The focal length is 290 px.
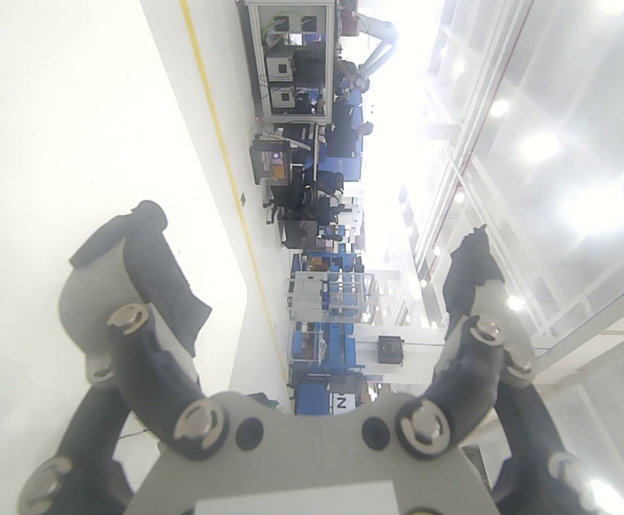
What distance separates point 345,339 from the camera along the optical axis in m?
6.18

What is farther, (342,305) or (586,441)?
(342,305)

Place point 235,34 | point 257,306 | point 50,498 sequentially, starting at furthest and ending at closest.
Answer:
point 257,306, point 235,34, point 50,498

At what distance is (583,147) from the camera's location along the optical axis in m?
3.51

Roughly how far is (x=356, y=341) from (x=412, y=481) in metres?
6.35

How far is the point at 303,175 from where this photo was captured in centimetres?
398.1

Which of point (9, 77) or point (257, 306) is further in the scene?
point (257, 306)

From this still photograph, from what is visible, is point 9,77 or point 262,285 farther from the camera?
point 262,285

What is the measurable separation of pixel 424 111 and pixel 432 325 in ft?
15.31

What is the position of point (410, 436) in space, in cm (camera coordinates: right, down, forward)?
(2.2, 3.9, 7.0)

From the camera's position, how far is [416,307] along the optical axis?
6689 mm

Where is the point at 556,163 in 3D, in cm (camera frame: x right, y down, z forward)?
(346.9, -134.9, 391.4)

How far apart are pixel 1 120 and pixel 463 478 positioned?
0.36 m

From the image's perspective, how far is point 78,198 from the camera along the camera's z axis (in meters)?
0.31

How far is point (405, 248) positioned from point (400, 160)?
2.09m

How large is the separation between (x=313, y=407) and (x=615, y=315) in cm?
485.6

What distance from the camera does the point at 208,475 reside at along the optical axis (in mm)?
70

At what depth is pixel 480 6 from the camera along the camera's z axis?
4.82 meters

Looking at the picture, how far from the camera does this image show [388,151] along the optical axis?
6175mm

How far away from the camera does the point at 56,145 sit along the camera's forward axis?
277mm

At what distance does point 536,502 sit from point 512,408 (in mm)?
21

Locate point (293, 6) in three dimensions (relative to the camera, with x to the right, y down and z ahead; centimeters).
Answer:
(-15.7, -221.0, 234.1)

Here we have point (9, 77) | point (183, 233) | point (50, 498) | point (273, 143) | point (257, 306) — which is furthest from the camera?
point (257, 306)
